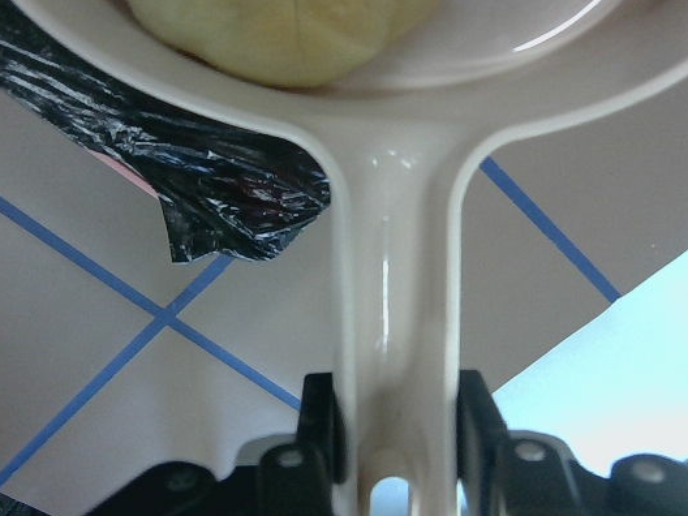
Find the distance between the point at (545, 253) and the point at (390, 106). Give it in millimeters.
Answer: 299 mm
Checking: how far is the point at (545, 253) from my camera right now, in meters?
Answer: 0.438 m
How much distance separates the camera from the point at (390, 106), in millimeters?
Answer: 173 mm
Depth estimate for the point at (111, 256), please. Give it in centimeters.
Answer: 41.5 cm
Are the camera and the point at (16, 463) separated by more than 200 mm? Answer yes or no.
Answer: Yes
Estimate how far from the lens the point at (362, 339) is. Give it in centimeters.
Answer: 14.8 cm
